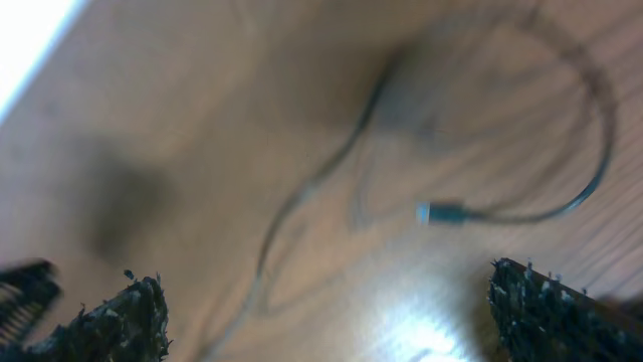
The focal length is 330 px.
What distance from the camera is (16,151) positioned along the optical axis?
562mm

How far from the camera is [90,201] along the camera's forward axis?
47.1 centimetres

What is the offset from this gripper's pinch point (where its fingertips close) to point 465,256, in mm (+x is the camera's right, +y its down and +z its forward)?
(124, 30, 178)

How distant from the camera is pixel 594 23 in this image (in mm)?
250

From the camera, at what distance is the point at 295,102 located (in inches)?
13.75

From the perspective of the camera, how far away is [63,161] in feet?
1.658

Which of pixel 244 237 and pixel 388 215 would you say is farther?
pixel 244 237

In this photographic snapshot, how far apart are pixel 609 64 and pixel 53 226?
70.1cm

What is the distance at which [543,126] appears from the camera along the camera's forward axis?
0.846ft

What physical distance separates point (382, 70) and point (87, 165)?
44.6 centimetres

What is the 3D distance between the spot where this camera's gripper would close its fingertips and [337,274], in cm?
22.9

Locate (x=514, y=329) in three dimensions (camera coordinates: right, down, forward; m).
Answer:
(0.051, 0.039, 0.084)

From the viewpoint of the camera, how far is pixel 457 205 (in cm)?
27.8

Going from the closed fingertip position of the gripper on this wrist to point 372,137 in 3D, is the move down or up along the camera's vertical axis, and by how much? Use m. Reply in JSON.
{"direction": "up", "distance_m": 0.075}

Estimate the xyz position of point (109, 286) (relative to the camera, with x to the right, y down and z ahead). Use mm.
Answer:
(-286, 145, 441)

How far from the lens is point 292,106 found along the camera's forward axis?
350mm

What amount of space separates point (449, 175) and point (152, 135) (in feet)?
1.218

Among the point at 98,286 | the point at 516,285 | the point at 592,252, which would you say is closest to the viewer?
the point at 516,285

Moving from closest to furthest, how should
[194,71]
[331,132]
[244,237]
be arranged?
[331,132] → [244,237] → [194,71]

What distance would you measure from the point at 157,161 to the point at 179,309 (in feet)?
0.615

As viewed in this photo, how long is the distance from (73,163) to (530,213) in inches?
23.44

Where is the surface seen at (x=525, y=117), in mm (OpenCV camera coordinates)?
(169, -51, 263)

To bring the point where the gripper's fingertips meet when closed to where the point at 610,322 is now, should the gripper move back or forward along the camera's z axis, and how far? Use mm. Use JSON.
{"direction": "back", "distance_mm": 36}

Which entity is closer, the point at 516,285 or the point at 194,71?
the point at 516,285

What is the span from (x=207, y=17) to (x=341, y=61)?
0.201 m

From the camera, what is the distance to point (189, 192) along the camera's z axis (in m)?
0.397
